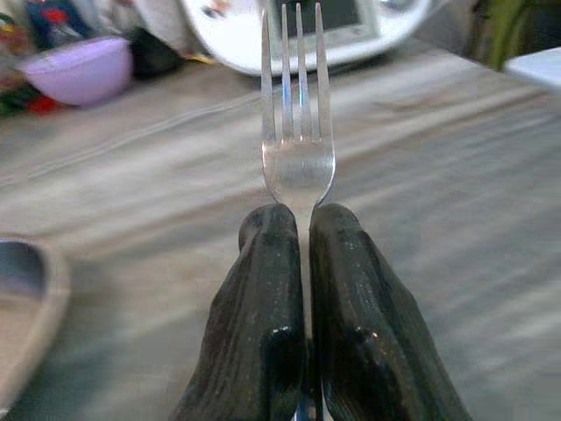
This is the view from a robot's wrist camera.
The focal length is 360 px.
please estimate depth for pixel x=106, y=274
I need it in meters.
Roughly 0.198 m from the viewpoint.

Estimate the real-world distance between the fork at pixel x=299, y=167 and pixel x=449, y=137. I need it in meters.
Close to 0.166 m.

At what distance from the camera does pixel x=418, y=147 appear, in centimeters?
Close to 23.9 cm.

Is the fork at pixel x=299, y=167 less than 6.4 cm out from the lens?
No.

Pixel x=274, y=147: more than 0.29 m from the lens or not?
No.

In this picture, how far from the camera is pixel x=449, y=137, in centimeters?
It's 24.2 cm away.

